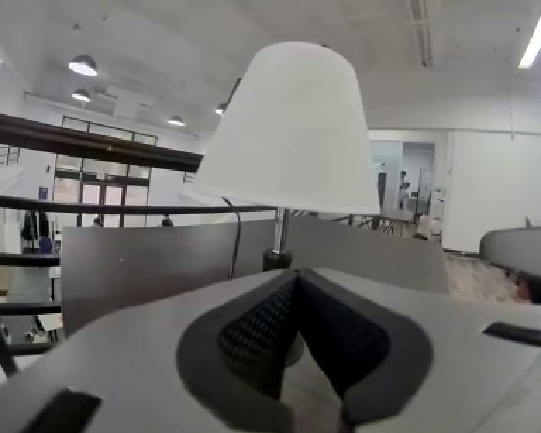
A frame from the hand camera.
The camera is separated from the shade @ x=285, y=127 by 0.16 m.
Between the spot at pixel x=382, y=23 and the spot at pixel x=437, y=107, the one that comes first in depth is the spot at pixel x=382, y=23.
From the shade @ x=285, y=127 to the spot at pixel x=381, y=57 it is 4.67 m.
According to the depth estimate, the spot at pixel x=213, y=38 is 3.21 m from the camera.
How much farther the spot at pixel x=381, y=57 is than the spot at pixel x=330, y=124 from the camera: 2.90 m.
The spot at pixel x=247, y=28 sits 2.89 m from the camera.
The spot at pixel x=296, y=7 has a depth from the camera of 2.25 m.
